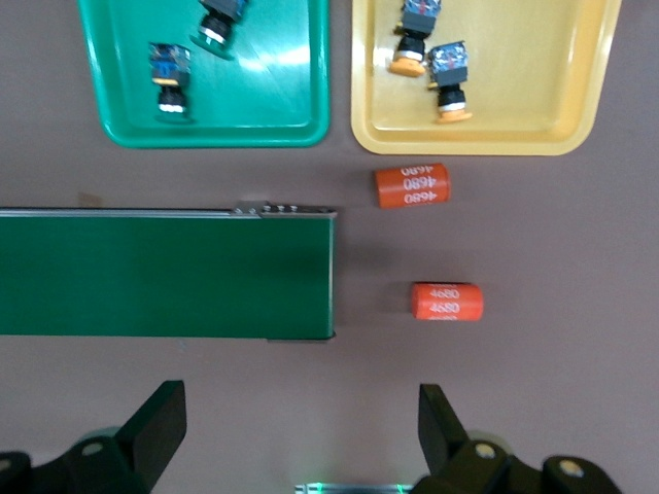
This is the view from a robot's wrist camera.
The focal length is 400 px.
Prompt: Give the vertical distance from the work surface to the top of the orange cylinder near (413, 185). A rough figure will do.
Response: 4 centimetres

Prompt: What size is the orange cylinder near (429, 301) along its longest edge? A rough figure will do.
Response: 9 centimetres

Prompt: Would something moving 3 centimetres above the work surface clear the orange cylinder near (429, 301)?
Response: Nope

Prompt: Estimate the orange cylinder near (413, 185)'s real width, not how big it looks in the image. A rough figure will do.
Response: 5 centimetres

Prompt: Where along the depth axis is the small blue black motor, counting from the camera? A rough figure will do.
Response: 41 centimetres

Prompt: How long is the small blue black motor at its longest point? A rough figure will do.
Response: 7 centimetres

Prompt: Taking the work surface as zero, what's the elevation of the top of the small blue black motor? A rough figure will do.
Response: 4 centimetres

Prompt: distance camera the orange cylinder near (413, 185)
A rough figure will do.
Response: 45 centimetres

